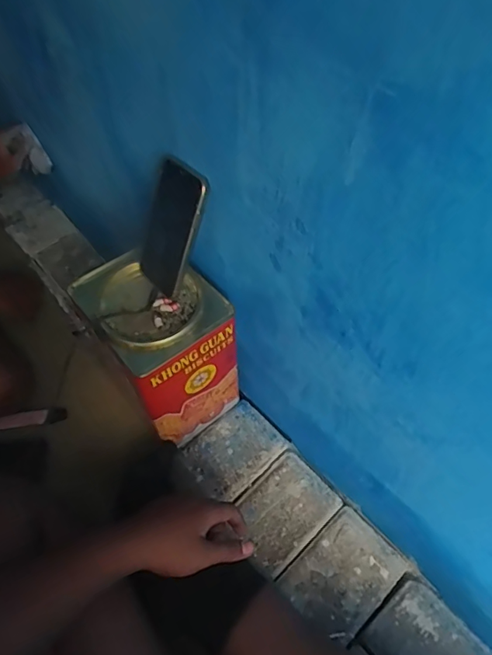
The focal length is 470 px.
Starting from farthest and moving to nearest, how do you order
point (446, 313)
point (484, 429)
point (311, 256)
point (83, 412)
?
point (83, 412) → point (311, 256) → point (484, 429) → point (446, 313)

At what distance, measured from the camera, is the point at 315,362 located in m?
0.507

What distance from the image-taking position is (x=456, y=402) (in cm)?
36.3

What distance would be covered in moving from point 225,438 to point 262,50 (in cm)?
53.1

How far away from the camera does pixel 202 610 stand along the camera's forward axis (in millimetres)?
590

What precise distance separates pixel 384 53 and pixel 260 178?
0.532 feet

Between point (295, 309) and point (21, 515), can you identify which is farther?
point (21, 515)

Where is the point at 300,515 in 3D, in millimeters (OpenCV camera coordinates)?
(74, 258, 641)

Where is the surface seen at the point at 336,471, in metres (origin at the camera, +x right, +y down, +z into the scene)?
(0.122, 0.194, 0.630)

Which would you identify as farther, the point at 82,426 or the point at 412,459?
the point at 82,426

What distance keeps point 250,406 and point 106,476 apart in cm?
23.4

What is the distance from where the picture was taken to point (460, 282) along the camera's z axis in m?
0.289

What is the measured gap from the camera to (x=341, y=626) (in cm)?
57.4

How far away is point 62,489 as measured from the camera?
2.088ft

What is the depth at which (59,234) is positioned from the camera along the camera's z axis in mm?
964

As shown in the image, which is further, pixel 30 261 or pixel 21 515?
pixel 30 261

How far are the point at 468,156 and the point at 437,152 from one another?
0.017 meters

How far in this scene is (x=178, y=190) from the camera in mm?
484

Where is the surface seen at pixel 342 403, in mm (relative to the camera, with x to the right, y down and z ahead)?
(107, 84, 517)

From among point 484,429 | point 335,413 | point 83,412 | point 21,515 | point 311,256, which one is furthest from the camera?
point 83,412

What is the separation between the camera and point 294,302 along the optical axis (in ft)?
1.527

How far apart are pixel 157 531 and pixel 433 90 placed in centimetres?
44.4

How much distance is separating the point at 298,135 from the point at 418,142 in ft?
0.336
